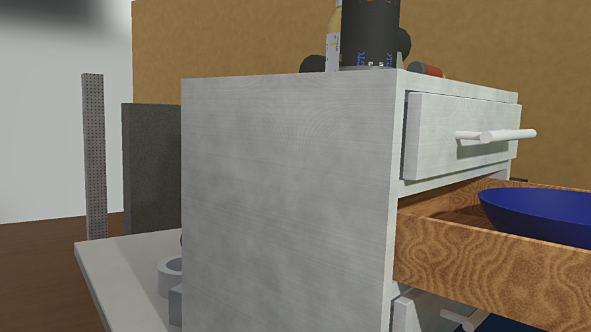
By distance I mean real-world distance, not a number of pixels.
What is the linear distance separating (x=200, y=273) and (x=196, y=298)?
0.039 metres

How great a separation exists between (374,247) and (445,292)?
0.065 m

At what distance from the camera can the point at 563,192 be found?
19.85 inches

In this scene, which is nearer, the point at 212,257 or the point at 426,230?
the point at 426,230

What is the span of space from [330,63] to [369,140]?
281mm

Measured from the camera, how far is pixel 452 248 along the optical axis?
12.74 inches

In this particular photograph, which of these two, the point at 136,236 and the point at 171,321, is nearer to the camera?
the point at 171,321

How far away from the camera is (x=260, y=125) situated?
42.6 cm

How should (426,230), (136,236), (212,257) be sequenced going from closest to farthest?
1. (426,230)
2. (212,257)
3. (136,236)

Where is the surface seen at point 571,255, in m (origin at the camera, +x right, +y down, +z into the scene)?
(0.182, 0.059, 0.271)

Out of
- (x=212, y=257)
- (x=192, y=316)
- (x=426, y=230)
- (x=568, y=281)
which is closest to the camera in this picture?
(x=568, y=281)

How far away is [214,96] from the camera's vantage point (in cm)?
47.4

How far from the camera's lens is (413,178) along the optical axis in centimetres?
33.9

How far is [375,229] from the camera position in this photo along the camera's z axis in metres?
0.342

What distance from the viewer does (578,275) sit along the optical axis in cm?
26.9

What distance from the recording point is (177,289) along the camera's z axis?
0.639 meters

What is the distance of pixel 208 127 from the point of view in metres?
0.485

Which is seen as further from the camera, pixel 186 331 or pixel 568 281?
pixel 186 331

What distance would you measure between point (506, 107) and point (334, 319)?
330 mm

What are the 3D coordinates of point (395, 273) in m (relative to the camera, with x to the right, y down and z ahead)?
(0.087, 0.094, 0.360)

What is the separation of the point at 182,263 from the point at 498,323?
1.472ft

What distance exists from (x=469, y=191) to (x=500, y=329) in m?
0.199

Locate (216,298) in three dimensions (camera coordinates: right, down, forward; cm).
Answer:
(-9.6, 16.2, 50.1)
